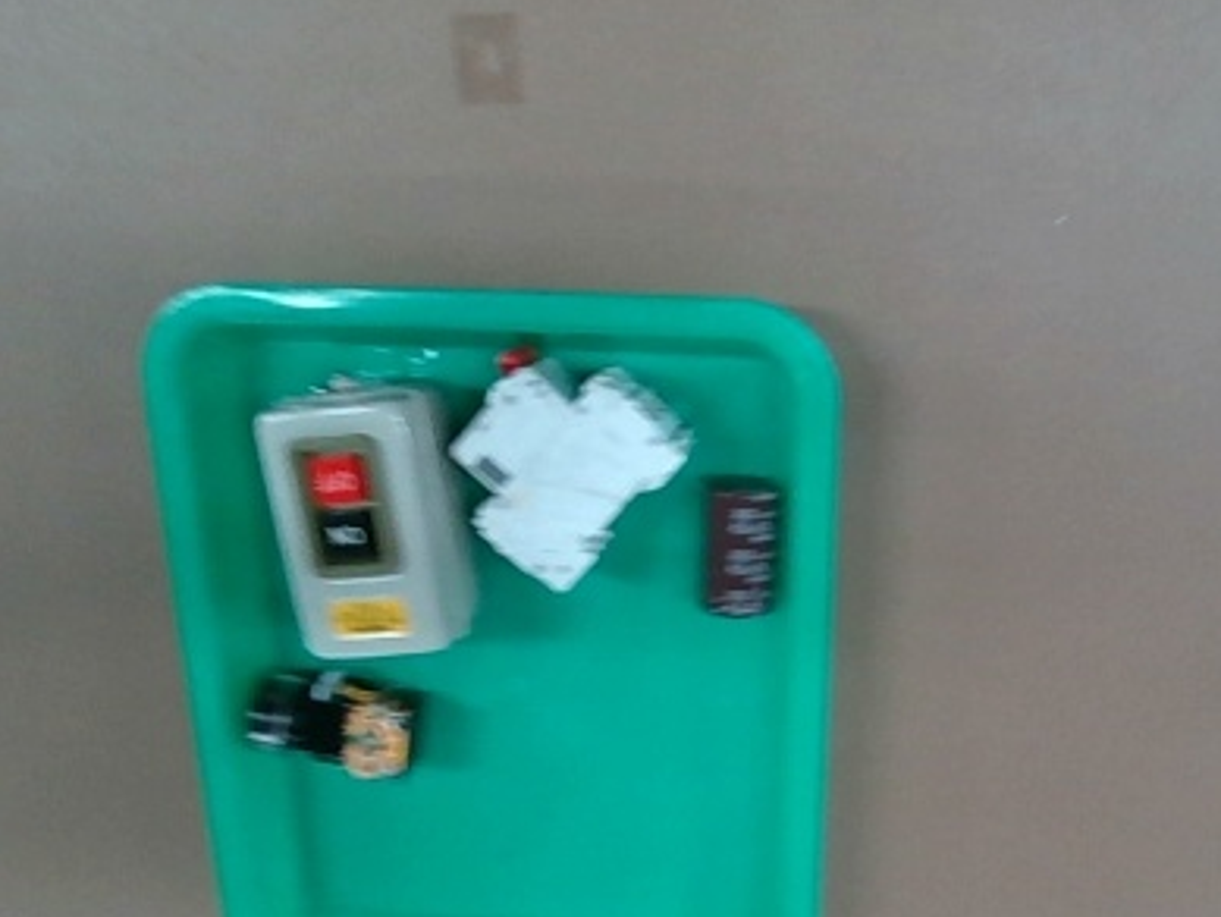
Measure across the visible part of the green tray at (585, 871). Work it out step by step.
Real size: about 26.3 cm
Edge pixels: (187, 660), (830, 679)
Apparent size = sqrt((830 - 187)^2 + (679 - 660)^2) = 643 px
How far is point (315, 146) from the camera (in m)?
0.452
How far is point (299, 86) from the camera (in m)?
0.444
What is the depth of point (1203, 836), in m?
0.531
